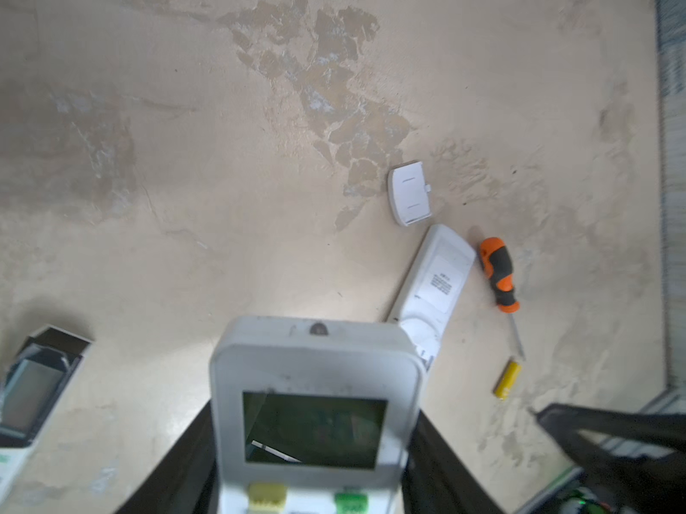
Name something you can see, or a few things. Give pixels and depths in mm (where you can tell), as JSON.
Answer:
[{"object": "orange-and-black screwdriver", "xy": [500, 275], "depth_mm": 313}, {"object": "yellow battery", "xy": [507, 379], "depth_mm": 352}, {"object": "loose white battery cover", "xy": [410, 194], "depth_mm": 274}, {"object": "white remote control", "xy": [317, 401]}]

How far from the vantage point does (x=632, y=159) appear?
45.0 cm

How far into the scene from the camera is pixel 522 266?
36.0 centimetres

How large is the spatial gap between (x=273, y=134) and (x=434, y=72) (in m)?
0.171

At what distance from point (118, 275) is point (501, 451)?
43.0cm

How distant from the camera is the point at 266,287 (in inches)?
8.62

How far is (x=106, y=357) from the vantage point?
17.3cm

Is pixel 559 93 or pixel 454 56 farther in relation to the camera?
pixel 559 93

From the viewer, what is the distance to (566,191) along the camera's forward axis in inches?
15.21

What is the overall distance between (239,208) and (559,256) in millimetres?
390

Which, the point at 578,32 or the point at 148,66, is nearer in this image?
the point at 148,66

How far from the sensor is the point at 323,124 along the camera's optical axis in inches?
9.12

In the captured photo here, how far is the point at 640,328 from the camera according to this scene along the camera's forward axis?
19.40 inches

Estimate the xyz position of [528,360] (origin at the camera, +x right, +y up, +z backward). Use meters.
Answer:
(0.216, -0.115, -0.376)

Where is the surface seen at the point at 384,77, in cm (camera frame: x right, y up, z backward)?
(3.4, 14.8, -25.5)

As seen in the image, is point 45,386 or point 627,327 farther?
point 627,327

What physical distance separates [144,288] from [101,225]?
46 mm

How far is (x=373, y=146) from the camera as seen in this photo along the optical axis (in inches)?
10.03
